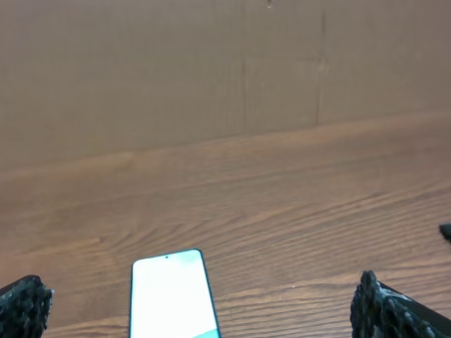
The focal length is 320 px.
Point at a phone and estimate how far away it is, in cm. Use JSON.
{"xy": [174, 317], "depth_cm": 27.7}
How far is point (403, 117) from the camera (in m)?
0.631
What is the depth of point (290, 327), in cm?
26.9
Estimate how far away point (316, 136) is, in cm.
59.7
